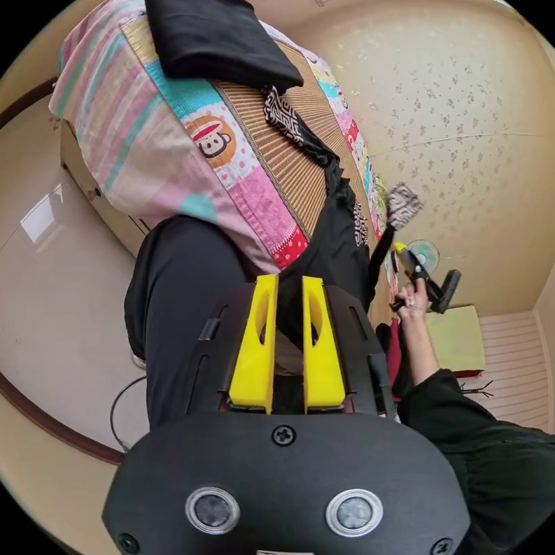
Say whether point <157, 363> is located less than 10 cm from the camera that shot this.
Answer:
no
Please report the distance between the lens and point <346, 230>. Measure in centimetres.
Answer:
54.9 cm
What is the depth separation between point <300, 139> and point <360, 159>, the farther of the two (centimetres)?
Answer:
71.3 cm
